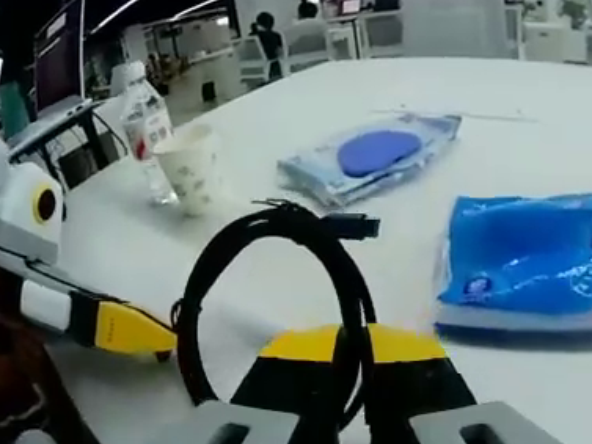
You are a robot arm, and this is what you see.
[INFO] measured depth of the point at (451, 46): 108.1 centimetres
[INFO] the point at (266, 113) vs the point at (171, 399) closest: the point at (171, 399)
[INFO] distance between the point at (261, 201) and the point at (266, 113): 35.9 centimetres
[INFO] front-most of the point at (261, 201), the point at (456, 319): the point at (456, 319)
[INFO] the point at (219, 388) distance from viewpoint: 18.3 centimetres
